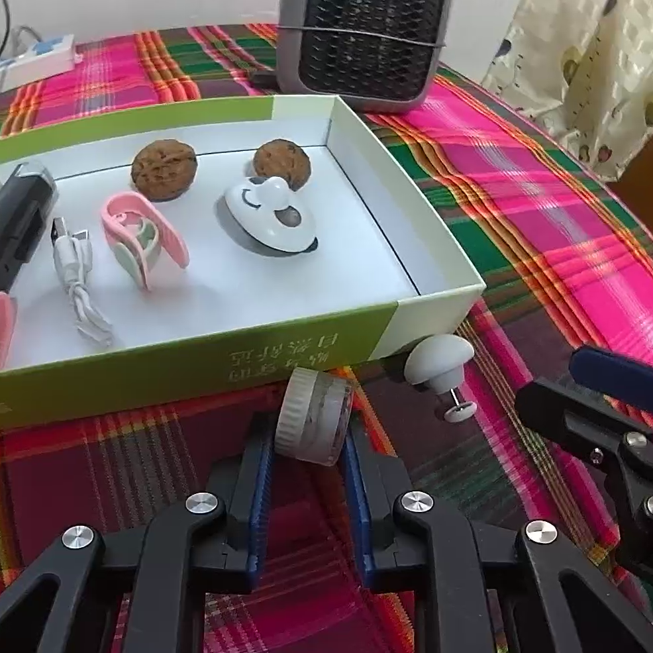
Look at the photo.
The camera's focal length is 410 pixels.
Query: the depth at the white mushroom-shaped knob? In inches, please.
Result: 5.1 in.
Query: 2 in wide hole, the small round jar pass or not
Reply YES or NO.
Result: YES.
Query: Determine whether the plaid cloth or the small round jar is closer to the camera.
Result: The small round jar.
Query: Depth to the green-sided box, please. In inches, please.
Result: 4.1 in.
